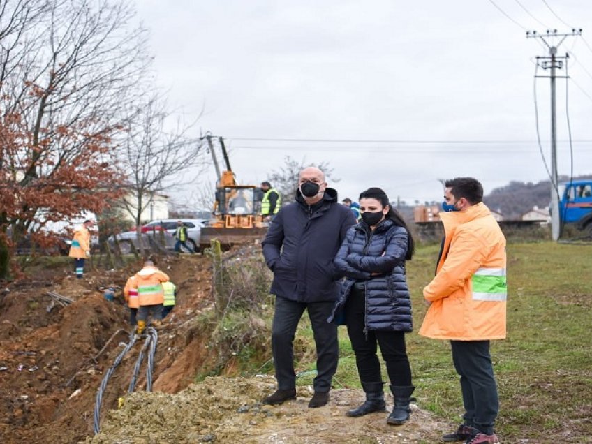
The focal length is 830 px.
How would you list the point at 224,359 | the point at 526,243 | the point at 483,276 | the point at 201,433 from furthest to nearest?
the point at 526,243, the point at 224,359, the point at 201,433, the point at 483,276

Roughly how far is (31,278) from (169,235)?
12.1 meters

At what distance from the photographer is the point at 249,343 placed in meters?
11.5

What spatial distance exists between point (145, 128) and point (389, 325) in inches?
882

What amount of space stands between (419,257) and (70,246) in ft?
34.1

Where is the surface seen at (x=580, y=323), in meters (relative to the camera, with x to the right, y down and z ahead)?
(3.83, 1.37, 11.12)

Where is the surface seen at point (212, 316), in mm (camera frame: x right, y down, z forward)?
(-1325, 1502, 13109)

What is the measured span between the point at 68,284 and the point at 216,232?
5665 millimetres

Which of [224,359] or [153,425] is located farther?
[224,359]

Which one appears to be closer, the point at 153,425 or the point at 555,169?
the point at 153,425

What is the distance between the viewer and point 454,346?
5.81m

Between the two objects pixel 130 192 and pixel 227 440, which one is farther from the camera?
pixel 130 192

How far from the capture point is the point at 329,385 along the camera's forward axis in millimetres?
6992

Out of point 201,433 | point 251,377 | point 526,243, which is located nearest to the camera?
point 201,433

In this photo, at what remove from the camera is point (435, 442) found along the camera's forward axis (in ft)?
19.6

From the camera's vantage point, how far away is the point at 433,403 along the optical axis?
7066 mm

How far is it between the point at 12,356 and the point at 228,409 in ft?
32.9

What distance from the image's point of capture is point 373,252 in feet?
20.6

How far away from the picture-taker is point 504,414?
6539mm

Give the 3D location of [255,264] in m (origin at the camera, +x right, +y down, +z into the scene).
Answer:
(-0.67, 0.72, 13.86)

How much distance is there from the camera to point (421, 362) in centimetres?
912

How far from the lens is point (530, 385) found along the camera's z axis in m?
7.36

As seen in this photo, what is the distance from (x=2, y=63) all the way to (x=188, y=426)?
17.0m
